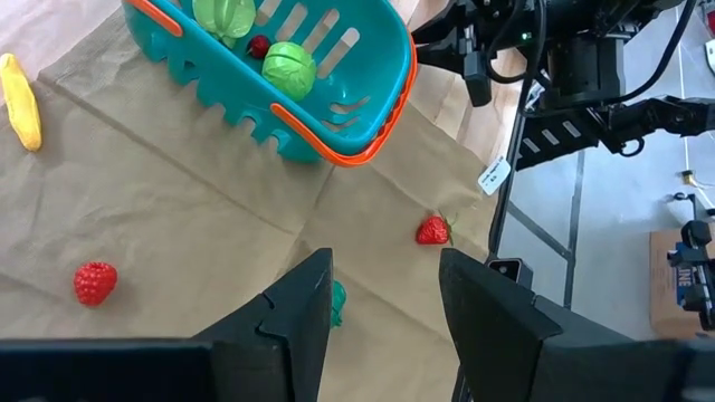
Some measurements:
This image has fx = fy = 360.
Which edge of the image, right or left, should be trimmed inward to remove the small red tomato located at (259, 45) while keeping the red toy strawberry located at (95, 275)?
Right
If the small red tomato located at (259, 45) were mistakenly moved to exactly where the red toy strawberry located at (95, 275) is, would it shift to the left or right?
Left
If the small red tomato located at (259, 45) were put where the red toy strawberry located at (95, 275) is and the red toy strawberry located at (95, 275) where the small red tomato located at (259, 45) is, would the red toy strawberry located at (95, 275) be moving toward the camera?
No
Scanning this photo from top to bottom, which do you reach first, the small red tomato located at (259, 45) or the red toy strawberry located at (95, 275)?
The small red tomato
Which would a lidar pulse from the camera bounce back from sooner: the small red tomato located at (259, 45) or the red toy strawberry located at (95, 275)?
The red toy strawberry
